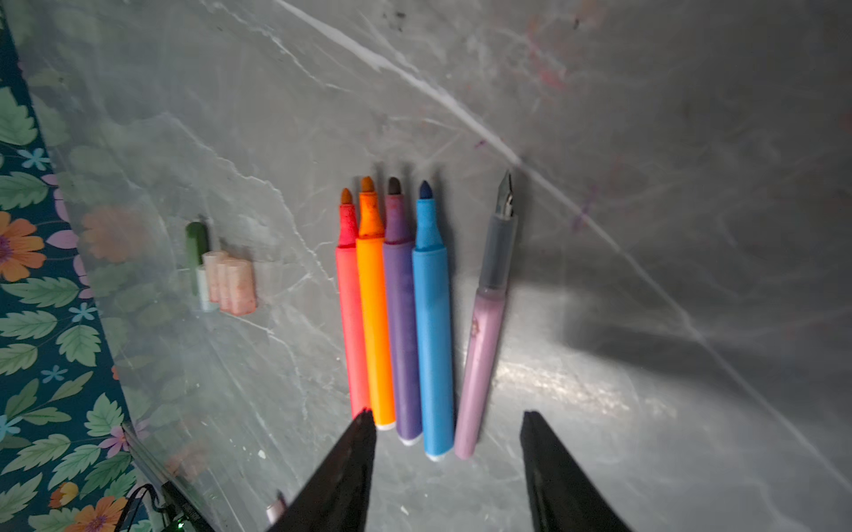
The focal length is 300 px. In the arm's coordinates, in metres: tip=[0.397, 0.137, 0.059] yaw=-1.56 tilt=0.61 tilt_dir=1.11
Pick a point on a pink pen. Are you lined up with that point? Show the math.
Pink pen: pixel (489, 303)
Spot straight below the gripper: (488, 369)
Offset right in the picture ≈ 0.001 m
Offset up in the picture ≈ 0.027 m
Picture right, in the arm's axes = (cos(yaw), sin(yaw)) = (cos(-1.56), sin(-1.56)) = (0.011, -1.000)
Picture up, in the arm's axes = (-sin(yaw), cos(yaw)) = (1.000, 0.011)
Move = offset right · picture right + offset up · picture up = 0.001 · (0.011, -1.000) + 0.027 · (1.000, 0.011) = (0.027, -0.001) m
New position = tip + move = (0.397, 0.137) + (0.027, -0.001) = (0.424, 0.136) m
Length of the move = √(0.027² + (-0.001)²) = 0.027 m
Lined up (within 0.02 m)? 0.027 ≥ 0.02, so no
